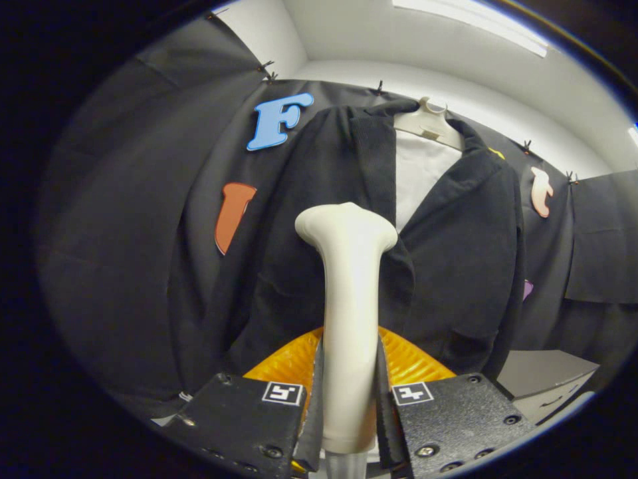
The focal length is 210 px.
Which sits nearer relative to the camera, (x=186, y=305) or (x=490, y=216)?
(x=490, y=216)

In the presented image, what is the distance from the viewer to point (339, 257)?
0.465ft

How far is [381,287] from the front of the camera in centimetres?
23.9

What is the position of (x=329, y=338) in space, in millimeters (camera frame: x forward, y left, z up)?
(111, -4, -65)

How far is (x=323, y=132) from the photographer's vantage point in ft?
0.985

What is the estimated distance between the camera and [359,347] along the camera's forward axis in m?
0.101

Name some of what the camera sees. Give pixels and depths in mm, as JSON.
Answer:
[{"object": "steamer", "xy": [347, 293], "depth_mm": 125}, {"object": "jacket", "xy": [454, 266], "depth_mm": 229}]

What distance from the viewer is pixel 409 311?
0.741 feet

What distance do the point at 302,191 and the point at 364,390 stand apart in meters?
0.261

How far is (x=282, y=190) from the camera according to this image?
0.297 meters

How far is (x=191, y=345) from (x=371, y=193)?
1.082 meters

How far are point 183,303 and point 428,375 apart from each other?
3.249 feet

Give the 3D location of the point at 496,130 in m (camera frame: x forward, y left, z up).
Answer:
(0.624, -0.821, 0.629)

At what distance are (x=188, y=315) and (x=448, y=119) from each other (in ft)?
3.831

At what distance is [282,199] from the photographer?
0.952ft

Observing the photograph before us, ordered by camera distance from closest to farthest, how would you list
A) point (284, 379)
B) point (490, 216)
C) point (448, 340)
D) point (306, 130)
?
point (284, 379)
point (448, 340)
point (490, 216)
point (306, 130)

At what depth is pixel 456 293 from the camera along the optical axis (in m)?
0.220

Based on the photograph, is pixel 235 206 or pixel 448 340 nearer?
pixel 448 340
